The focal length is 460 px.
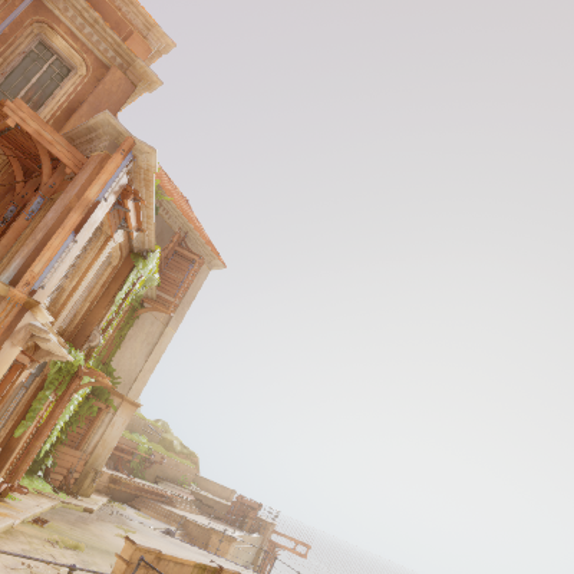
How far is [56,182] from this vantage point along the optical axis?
1196 cm

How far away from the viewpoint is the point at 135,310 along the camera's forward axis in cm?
2133

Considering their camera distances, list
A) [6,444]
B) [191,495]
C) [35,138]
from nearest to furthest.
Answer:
[35,138]
[6,444]
[191,495]

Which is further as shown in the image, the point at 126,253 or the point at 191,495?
the point at 191,495

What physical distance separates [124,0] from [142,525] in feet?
68.1

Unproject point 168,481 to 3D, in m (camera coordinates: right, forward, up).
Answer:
(-8.00, 30.60, -13.43)

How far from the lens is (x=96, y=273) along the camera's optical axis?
51.2 feet

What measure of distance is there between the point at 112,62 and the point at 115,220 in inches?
204

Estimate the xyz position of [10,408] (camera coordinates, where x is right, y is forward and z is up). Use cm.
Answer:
(-708, 1224, -324)

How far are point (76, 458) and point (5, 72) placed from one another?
1418 cm

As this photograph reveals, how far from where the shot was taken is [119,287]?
1612cm

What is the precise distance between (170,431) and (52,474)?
24409mm

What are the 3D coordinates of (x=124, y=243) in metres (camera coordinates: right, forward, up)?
(-5.11, 15.53, 1.23)

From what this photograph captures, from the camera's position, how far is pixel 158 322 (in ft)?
74.9

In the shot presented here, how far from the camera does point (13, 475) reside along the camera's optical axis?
13607 millimetres

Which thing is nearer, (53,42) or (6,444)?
(6,444)

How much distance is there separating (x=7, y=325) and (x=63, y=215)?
2.68 meters

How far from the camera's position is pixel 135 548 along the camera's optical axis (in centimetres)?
885

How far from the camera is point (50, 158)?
40.0 feet

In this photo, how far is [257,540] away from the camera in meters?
31.4

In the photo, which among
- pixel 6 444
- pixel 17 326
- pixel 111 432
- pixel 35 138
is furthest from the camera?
pixel 111 432

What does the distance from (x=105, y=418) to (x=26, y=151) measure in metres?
12.1

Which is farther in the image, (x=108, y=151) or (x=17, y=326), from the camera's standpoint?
(x=108, y=151)
